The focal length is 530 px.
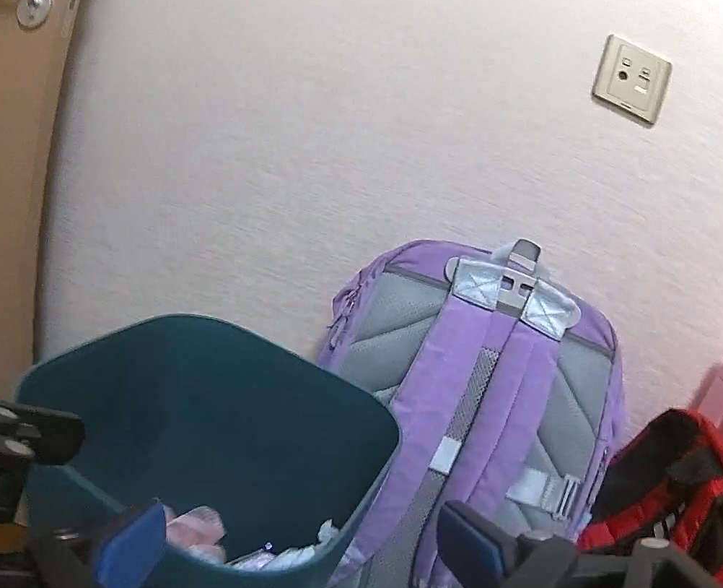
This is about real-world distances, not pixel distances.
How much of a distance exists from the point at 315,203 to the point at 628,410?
18.63 inches

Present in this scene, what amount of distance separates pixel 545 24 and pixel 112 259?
2.152 feet

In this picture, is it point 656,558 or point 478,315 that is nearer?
point 656,558

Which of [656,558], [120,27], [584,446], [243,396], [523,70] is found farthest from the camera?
[120,27]

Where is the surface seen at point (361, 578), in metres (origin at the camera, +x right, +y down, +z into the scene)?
(0.005, 0.294, 0.504)

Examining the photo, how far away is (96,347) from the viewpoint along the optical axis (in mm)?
345

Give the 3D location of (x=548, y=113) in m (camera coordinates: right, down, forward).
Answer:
(0.213, -0.210, 0.563)

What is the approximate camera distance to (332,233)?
65.3cm

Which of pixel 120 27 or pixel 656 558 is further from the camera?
pixel 120 27

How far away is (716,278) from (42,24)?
88.4cm

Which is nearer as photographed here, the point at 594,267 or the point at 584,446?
the point at 584,446

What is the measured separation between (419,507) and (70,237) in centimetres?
62.8

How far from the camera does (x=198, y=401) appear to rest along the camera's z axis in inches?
17.51

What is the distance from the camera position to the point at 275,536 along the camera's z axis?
1.473 ft

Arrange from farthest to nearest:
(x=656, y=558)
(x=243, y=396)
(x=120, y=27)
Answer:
(x=120, y=27) → (x=243, y=396) → (x=656, y=558)

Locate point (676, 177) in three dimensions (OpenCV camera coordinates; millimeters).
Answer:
(369, -149, 543)

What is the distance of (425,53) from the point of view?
575 millimetres

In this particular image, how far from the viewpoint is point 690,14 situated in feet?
1.593

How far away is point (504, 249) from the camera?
0.551 m

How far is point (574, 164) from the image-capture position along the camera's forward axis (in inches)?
22.46

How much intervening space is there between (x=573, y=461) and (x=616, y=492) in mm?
128

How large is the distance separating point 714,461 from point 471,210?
1.259ft

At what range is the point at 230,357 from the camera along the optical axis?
1.429 feet
